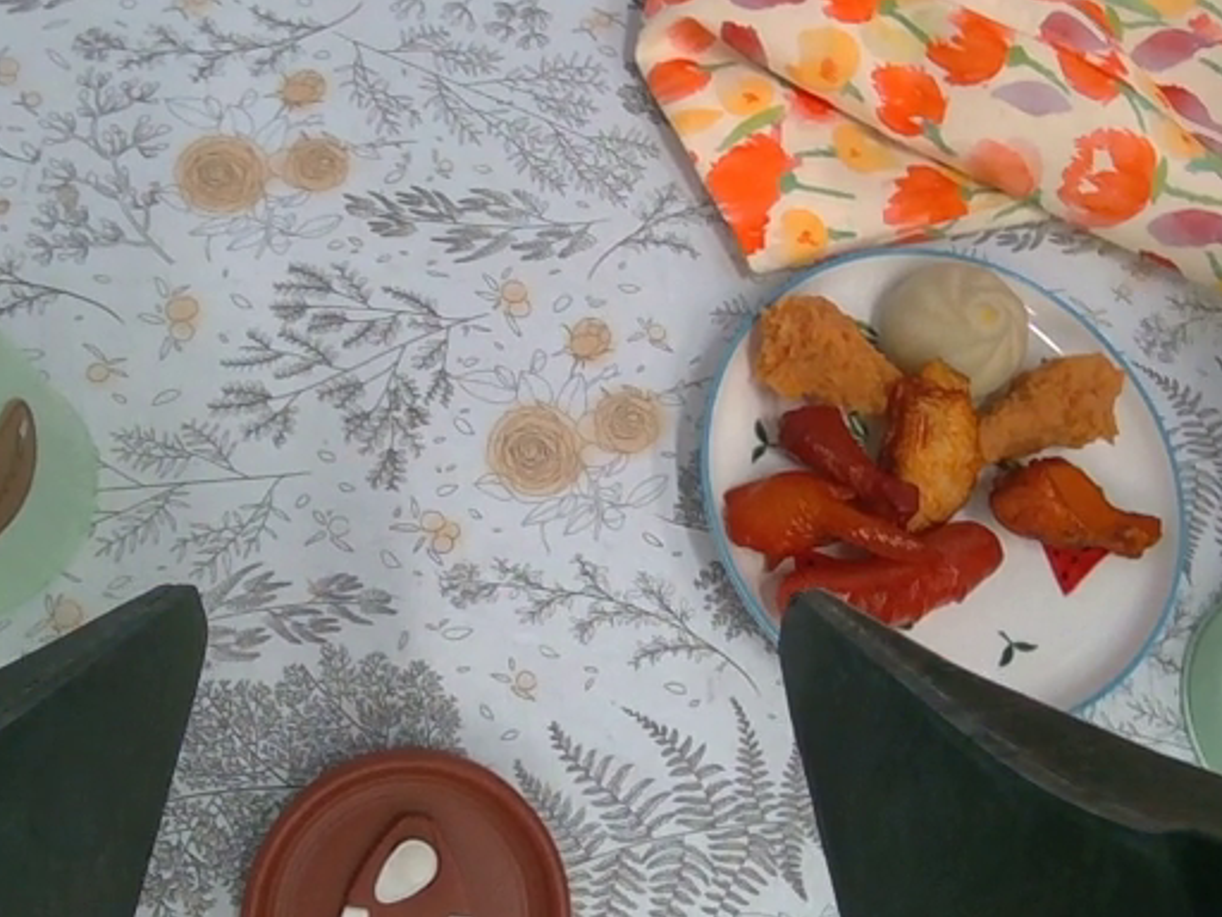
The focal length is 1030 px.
For the dark red lid to get to the flowered cloth at (943, 63), it must be dragged across the image to the right.
Taking the dark red lid as reference, the plate at (1048, 641) appears on the right side in the photo.
direction to move the dark red lid to reach the food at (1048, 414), left or right: right
The dark red lid is the target; the vertical direction the plate at (1048, 641) needs to travel in the image is down.
The way the plate at (1048, 641) must go, vertically in the frame, to land at the flowered cloth at (943, 63) is up.
In this shot, the vertical image direction of the dark red lid with respect to the food is down.
